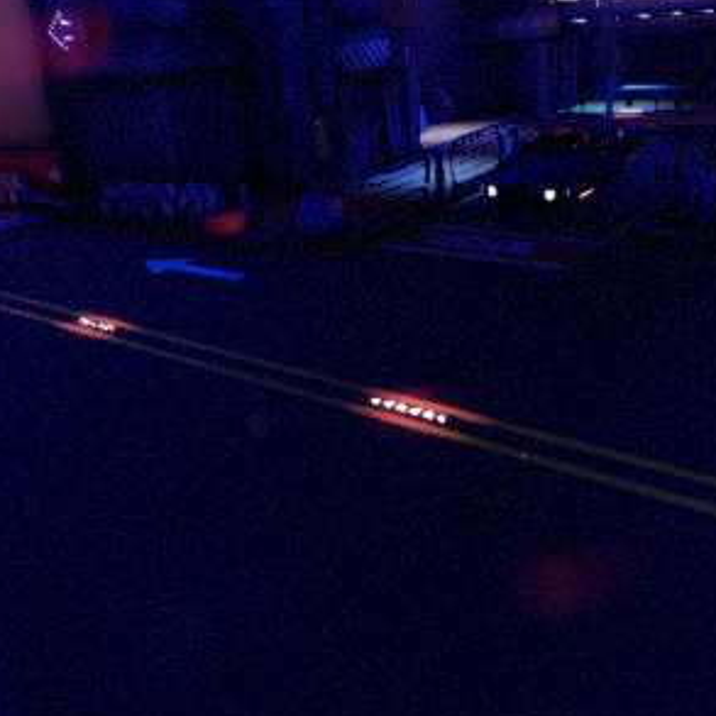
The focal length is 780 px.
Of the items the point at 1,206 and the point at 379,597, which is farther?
the point at 1,206

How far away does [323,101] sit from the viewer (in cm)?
1996

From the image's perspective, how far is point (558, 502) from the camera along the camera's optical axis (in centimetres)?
783

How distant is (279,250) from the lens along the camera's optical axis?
16583 millimetres

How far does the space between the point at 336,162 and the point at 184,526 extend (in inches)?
586

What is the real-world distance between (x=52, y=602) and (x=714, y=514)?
6016mm

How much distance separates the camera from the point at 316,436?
30.4ft

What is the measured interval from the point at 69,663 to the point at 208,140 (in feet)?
53.5

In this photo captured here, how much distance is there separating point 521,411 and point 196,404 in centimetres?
410

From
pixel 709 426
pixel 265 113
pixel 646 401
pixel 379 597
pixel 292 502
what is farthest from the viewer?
pixel 265 113

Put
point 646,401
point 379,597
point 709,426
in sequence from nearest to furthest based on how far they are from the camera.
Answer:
point 379,597 → point 709,426 → point 646,401

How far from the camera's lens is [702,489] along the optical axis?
7899mm

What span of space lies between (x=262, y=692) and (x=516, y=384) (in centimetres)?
548

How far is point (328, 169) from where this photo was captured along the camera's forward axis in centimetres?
2068

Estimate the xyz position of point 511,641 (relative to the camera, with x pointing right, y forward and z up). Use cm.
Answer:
(114, 624, -213)

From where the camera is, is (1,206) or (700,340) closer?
(700,340)

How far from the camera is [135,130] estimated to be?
1986 centimetres

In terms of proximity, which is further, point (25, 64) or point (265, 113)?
point (25, 64)

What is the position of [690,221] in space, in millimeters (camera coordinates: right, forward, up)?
(6373, 15497, 2716)

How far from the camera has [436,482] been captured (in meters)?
8.25

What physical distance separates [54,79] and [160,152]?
4.95 metres

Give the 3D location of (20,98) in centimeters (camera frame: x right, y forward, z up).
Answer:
(-1082, 2370, 832)

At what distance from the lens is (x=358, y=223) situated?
17437 millimetres
